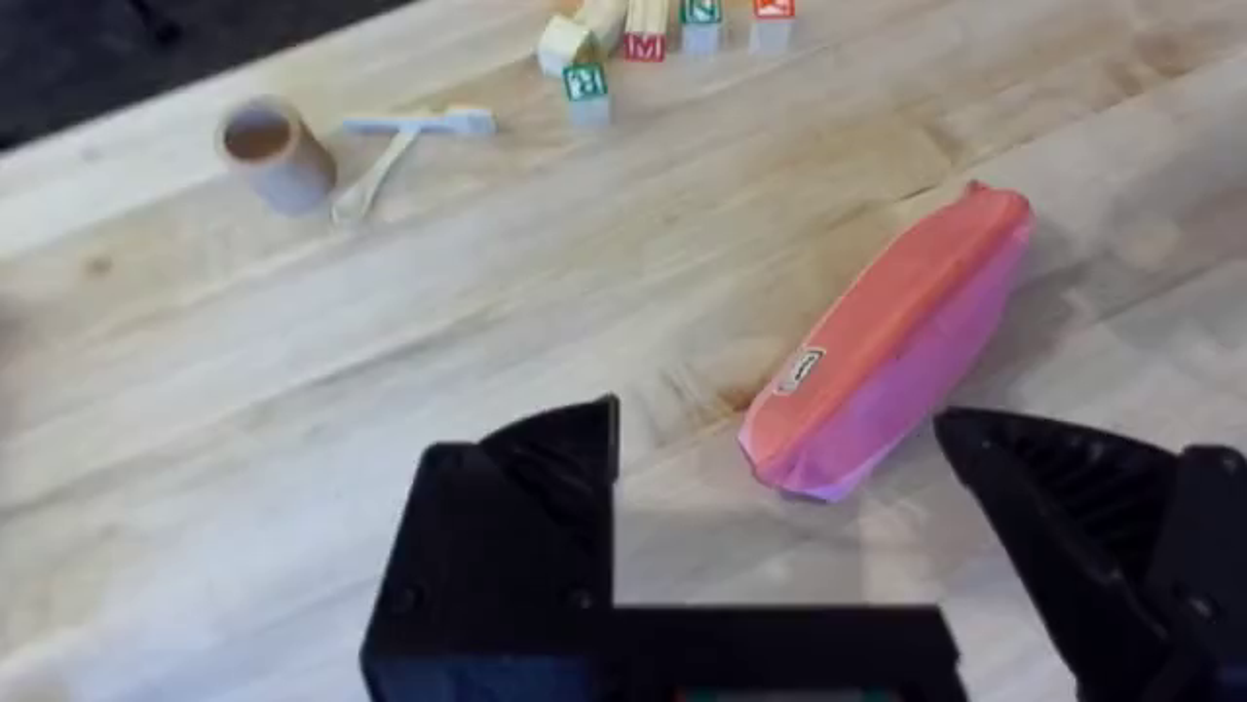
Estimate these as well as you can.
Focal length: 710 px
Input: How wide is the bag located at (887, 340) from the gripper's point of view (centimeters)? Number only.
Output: 8.1
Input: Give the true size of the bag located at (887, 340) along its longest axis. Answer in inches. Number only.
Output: 8.8
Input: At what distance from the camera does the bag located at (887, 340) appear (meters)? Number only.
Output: 0.390
